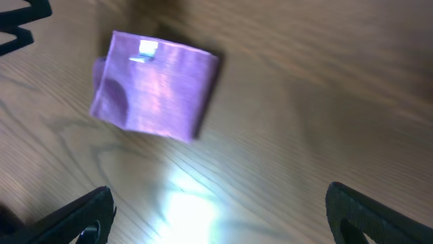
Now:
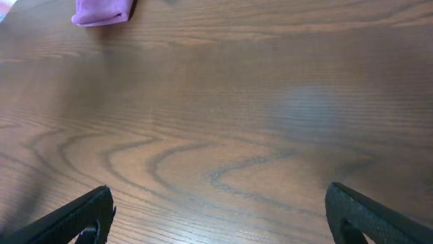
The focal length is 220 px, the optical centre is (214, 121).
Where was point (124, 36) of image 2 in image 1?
[192, 12]
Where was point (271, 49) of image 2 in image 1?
[407, 140]
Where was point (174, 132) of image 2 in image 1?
[244, 199]
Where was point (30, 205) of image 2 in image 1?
[58, 207]
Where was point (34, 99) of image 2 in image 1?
[57, 59]
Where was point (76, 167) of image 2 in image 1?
[114, 186]
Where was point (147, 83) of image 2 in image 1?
[217, 108]
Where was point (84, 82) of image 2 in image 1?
hidden
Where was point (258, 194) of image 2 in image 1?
out of view
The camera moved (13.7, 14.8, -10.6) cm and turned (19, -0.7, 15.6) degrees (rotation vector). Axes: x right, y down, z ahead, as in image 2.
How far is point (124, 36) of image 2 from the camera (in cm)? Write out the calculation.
Same point in image 1: (192, 12)
Lens distortion: small
Corrected for the turn = (192, 12) rotated by (-19, 0.7, -15.6) degrees = (180, 100)
Parallax in y = 100 - 36 = 64 px
Pixels from centre = 100 - 121 = -21 px
Depth = (focal length * move down - pixels from centre * move ahead) / parallax = (220 * 14.8 - (-21) * (-10.6)) / 64 = (3256 - 222.6) / 64 = 3033.4 / 64 = 47.4 cm
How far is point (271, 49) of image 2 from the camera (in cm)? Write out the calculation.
Same point in image 1: (407, 140)
Lens distortion: small
Corrected for the turn = (407, 140) rotated by (-19, 0.7, -15.6) degrees = (429, 159)
Parallax in x = 429 - 271 = 158 px
Pixels from centre = 429 - 214 = 215 px
Depth = (focal length * move right - pixels from centre * move ahead) / parallax = (220 * 13.7 - 215 * (-10.6)) / 158 = (3014 - (-2279)) / 158 = 5293 / 158 = 33.5 cm
